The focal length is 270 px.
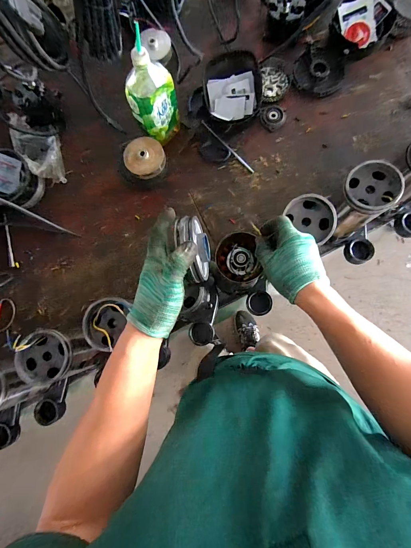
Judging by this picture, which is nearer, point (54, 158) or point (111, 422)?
point (111, 422)

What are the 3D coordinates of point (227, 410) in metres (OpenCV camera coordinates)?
(0.026, 0.161, 0.318)

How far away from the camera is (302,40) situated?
67.6 centimetres

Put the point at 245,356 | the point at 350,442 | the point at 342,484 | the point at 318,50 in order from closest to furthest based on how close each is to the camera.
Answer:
the point at 342,484 → the point at 350,442 → the point at 245,356 → the point at 318,50

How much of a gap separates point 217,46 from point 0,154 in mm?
618

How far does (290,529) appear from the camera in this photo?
17.4 centimetres

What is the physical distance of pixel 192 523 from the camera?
196 millimetres

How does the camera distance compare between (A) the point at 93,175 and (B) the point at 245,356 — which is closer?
(B) the point at 245,356

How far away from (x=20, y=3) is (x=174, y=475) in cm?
45.1

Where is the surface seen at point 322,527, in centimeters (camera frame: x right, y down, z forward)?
(7.4, 16.1, 17.0)

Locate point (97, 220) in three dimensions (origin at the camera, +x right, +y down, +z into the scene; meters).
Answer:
(-0.268, -0.133, 0.664)

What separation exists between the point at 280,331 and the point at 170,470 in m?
1.197

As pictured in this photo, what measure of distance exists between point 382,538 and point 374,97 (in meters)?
0.830

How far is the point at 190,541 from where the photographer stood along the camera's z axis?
18.6 centimetres

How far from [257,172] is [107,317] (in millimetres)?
488

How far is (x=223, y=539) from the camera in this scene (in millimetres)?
182

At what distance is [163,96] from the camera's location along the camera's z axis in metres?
0.573

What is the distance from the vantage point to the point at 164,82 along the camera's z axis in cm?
54.2

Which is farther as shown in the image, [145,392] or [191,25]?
[191,25]

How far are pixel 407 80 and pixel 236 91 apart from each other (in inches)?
16.63

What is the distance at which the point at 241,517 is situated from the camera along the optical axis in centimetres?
19.2

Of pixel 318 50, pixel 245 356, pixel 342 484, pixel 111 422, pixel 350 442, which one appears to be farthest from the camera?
pixel 318 50

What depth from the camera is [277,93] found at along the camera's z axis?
2.236 ft
